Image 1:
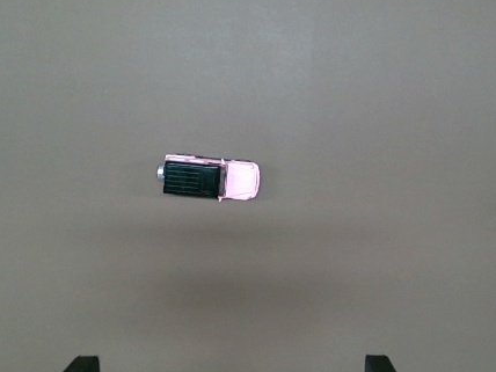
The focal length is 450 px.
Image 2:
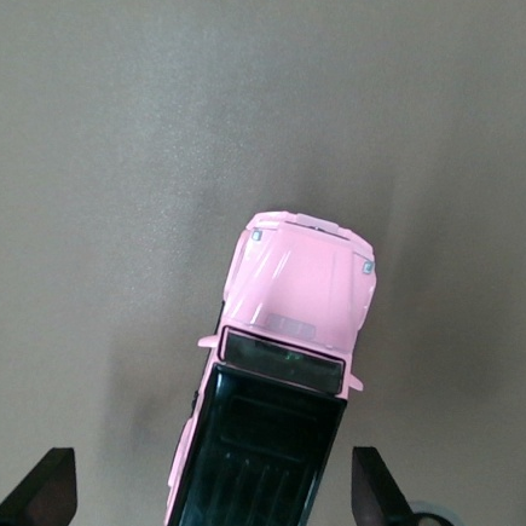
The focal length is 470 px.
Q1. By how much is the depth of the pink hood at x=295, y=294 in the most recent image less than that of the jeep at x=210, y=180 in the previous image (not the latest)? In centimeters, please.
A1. 41.3 cm.

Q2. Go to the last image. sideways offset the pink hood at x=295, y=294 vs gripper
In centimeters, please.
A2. 2.8 cm to the right.

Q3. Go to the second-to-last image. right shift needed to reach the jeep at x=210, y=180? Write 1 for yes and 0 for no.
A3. 0

